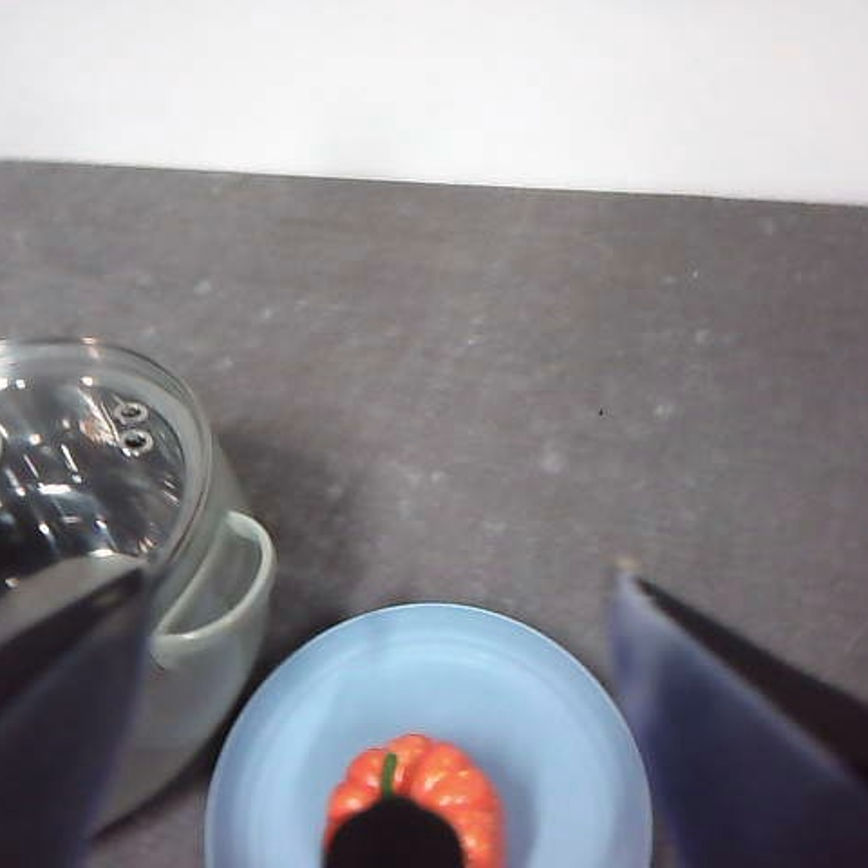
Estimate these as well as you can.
In the wrist camera view, aligning the jaws with the blue plate at pixel 465,677 takes a move of 1.8 inches to the right and 8.1 inches down.
The fingertips would come level with the blue plate at pixel 465,677 after a forward move of 9.4 inches.
